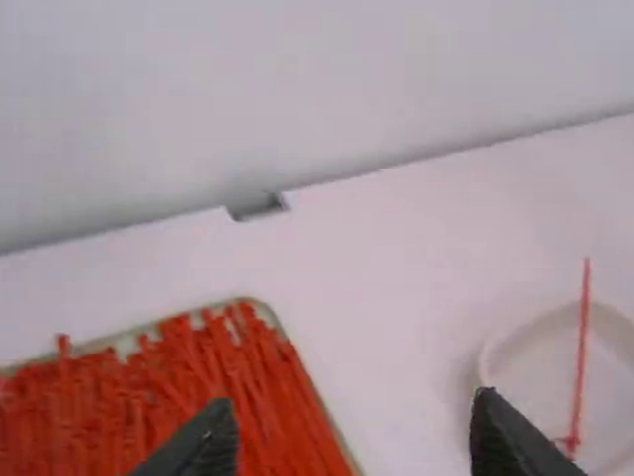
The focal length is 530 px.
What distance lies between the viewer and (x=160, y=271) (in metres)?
0.501

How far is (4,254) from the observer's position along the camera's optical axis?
51.2cm

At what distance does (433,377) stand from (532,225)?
267 mm

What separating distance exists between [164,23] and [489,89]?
1.437ft

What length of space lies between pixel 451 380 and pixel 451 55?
383 millimetres

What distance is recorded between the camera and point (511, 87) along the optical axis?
710mm

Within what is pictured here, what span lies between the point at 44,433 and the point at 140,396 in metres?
0.063

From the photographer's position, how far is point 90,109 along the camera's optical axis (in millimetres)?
461

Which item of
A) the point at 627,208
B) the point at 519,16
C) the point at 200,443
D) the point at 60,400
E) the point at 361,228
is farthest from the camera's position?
the point at 627,208

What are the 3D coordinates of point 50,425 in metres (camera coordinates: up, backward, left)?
(-0.129, -0.371, 0.182)

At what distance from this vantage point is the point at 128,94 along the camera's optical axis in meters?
0.468

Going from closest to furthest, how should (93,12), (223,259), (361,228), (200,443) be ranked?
1. (200,443)
2. (93,12)
3. (223,259)
4. (361,228)

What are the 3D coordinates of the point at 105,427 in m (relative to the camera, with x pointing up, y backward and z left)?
(-0.132, -0.375, 0.147)

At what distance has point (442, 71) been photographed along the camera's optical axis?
24.77 inches

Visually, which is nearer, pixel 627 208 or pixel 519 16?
pixel 519 16

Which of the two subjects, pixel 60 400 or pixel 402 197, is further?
pixel 402 197

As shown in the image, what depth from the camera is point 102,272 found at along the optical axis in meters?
0.493

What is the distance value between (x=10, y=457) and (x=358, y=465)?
23.5cm

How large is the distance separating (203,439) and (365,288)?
44.7 cm

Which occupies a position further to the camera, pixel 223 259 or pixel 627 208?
pixel 627 208

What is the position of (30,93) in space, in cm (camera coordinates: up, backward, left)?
(11.6, -42.9, 22.9)

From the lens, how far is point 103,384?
0.400m

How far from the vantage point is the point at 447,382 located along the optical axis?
1.479 ft
